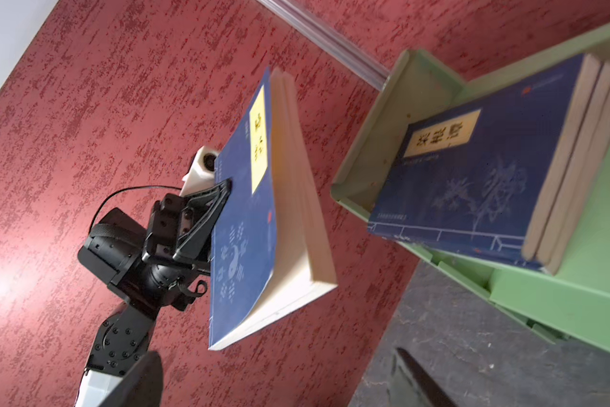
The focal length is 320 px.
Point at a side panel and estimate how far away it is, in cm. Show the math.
Pixel: (375, 142)
Edges: (337, 202), (441, 62)
Span in the image = √((441 − 337)² + (202 − 62)²) = 174 px
Actual span ≈ 20.2 cm
Distance = focal length × actual span / span in the image = 320 × 20.2 / 174 = 37.1 cm
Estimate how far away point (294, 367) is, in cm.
73.9
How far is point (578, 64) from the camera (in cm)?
20.5
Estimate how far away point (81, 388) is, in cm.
35.5
